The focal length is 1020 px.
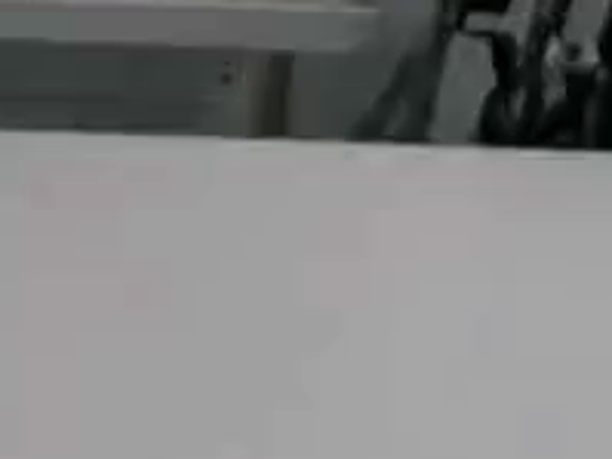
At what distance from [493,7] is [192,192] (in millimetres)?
859

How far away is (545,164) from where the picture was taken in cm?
51.8

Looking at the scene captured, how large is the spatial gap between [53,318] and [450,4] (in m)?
0.60

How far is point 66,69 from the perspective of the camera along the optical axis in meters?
1.25

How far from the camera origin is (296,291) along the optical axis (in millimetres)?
372

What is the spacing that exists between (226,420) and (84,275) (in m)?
0.09

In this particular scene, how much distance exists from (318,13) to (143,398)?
2.219ft

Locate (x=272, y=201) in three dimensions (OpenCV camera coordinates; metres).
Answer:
(-0.016, -0.011, 0.435)

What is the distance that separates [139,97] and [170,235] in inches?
36.14

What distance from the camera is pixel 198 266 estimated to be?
37.7 centimetres

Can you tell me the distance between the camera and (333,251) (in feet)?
1.32

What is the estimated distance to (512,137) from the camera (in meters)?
1.16

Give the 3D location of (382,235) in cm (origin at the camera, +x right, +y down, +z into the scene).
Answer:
(2.8, 0.3, 42.4)

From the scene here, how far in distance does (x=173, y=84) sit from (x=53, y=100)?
15.1cm

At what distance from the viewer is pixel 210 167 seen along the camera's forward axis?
1.501ft

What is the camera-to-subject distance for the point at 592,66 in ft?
3.60

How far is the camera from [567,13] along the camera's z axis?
1.12 metres

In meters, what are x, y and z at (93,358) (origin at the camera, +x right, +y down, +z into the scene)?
(-0.067, 0.040, 0.312)
